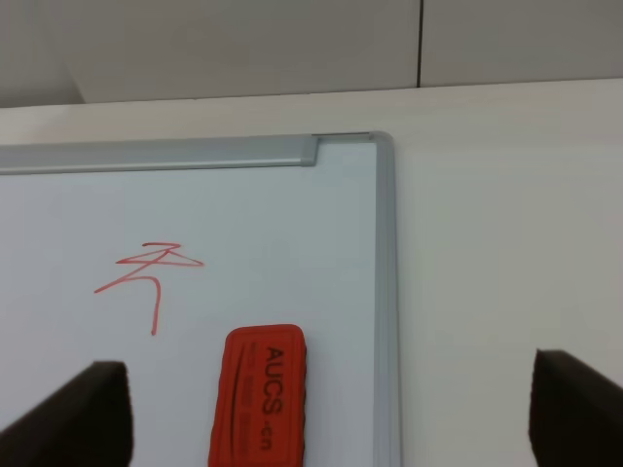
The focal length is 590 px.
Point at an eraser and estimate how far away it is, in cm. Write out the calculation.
Location: (258, 399)
Endpoints: (218, 394), (305, 396)
Span in the image = √((305 − 218)² + (396 − 394)²) = 87 px
Physical span ≈ 5.8 cm
Distance = focal length × physical span ÷ span in the image = 590 × 5.8 ÷ 87 = 39.3 cm
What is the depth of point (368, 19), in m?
0.611
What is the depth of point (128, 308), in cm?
47.7
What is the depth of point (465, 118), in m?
0.612
